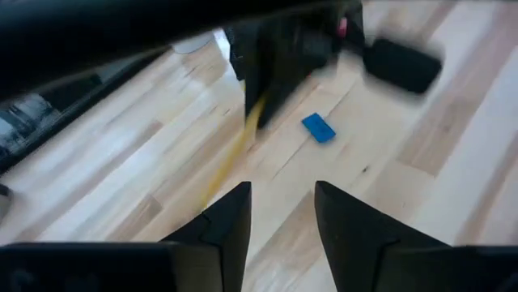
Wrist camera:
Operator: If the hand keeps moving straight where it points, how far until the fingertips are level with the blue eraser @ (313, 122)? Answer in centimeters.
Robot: About 21cm.
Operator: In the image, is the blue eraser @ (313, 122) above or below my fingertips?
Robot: In the image, the blue eraser @ (313, 122) is above the fingertips.
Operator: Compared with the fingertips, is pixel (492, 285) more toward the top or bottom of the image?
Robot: Pixel (492, 285) is nearer the bottom of the image than the fingertips.
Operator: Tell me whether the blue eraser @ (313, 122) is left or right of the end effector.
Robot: Looks like right.
